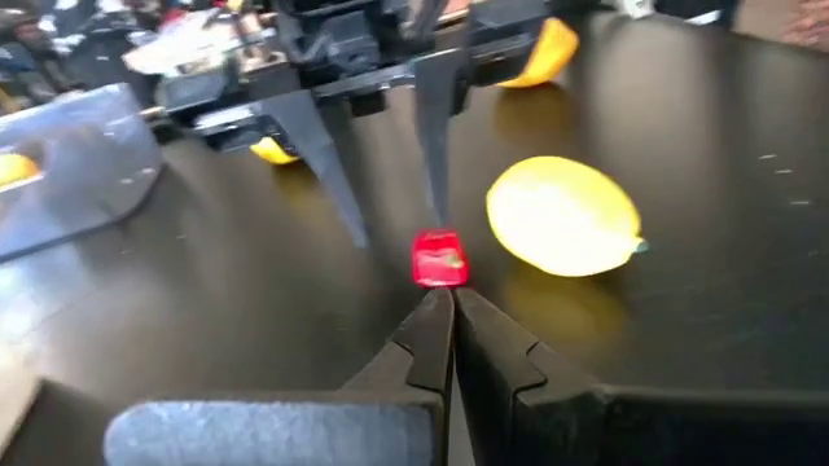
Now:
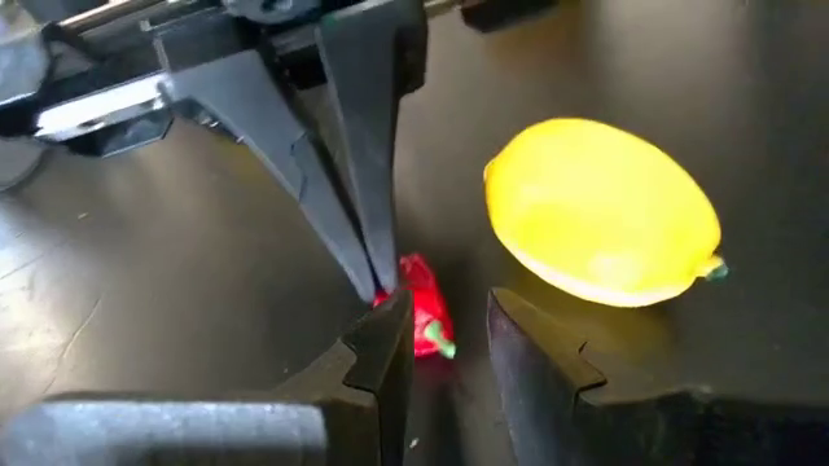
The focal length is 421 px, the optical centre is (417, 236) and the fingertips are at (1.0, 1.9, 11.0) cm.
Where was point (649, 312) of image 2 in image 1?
[603, 287]
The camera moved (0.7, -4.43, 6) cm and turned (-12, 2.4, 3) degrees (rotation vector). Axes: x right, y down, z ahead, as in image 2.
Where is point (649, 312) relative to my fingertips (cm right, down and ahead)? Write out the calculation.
Match in image 1: (603, 287)
Lens distortion: small
With the camera's turn undone = (603, 287) rotated by (12, -2.4, -3) degrees = (582, 189)
Disparity in y = 189 - 312 = -123 px
Pixels from centre = 189 - 236 = -47 px
Depth = (focal length · move down - pixels from centre · move ahead) / disparity = (421 · (-4.43) - (-47) · 6) / (-123) = (-1865.03 - (-282)) / (-123) = -1583.03 / (-123) = 12.9 cm
Right of the camera = (x - centre x) · depth / focal length = (649 - 417) · 12.9 / 421 = 7.1 cm
Down from the camera = (y - centre y) · depth / focal length = (312 - 236) · 12.9 / 421 = 2.3 cm
Offset = (right, down, depth) - fingertips = (7.1, 2.3, 12.9) - (1.0, 1.9, 11.0) = (6.1, 0.4, 1.9) cm
Between the fingers? no
